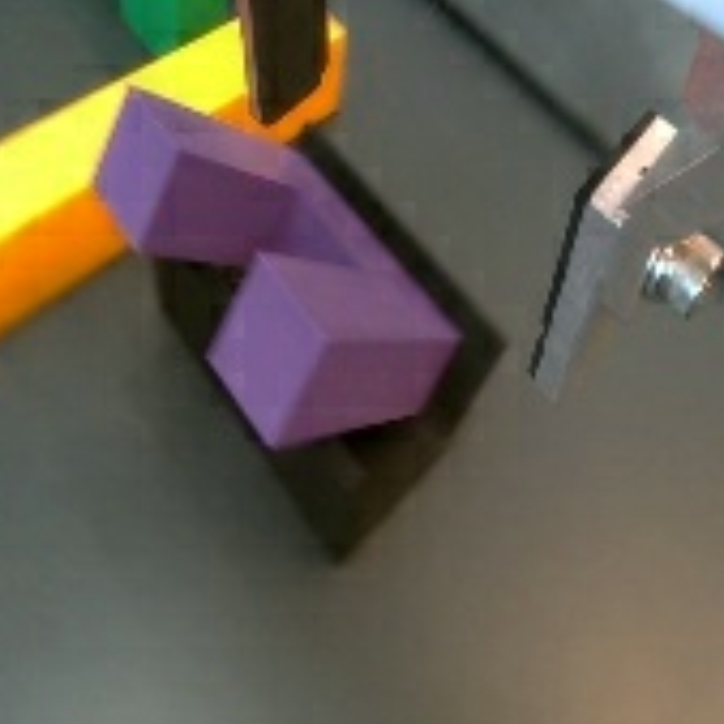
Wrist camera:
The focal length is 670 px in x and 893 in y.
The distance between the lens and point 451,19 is 16.3 inches.
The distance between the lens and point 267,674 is 9.2 inches.
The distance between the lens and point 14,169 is 10.7 inches.
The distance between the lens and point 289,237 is 10.4 inches.
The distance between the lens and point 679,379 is 12.2 inches.
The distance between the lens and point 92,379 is 10.8 inches.
